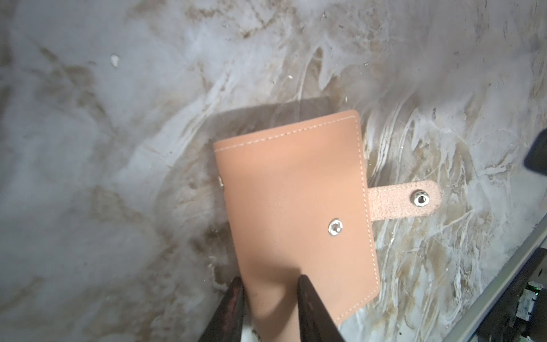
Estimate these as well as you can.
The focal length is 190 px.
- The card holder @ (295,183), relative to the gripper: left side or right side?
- Right, judging by the image.
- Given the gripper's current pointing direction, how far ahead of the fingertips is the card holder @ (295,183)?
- 1.3 centimetres ahead.
